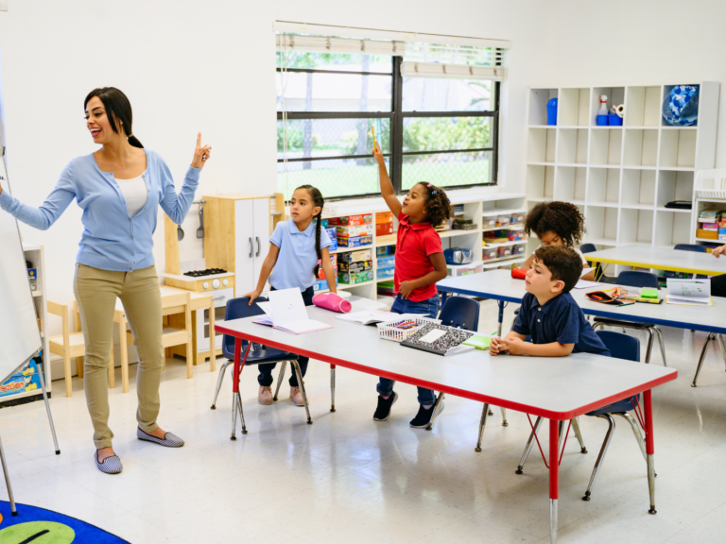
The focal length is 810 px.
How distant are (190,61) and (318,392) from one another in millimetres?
2555

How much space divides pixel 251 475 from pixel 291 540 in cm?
67

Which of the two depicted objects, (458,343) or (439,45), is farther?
(439,45)

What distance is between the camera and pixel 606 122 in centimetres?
793

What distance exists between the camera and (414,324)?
3.84 metres

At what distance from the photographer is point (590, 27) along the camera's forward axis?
27.2 feet

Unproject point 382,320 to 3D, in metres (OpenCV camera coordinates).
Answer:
(0.09, 0.24, 3.97)

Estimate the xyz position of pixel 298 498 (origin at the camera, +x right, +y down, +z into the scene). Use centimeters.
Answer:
(-28, 98, 349)

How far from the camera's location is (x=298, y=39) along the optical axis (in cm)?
642

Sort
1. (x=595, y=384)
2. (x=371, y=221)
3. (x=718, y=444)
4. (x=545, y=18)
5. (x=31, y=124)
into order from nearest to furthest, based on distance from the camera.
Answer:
1. (x=595, y=384)
2. (x=718, y=444)
3. (x=31, y=124)
4. (x=371, y=221)
5. (x=545, y=18)

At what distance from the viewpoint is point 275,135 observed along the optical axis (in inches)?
252

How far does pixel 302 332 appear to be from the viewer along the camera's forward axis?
3.82 metres

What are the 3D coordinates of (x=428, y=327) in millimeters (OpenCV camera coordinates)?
(304, 257, 3770)

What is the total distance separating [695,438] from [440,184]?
4.27 meters

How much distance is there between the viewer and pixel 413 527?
3.24m

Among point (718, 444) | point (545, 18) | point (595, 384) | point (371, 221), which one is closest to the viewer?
point (595, 384)

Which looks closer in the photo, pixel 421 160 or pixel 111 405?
pixel 111 405

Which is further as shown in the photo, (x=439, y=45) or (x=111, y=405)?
(x=439, y=45)

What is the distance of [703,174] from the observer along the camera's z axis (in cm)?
740

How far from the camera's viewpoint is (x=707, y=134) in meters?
7.46

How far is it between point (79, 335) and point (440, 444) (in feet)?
8.19

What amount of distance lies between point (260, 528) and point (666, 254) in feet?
13.6

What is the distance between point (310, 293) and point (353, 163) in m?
2.77
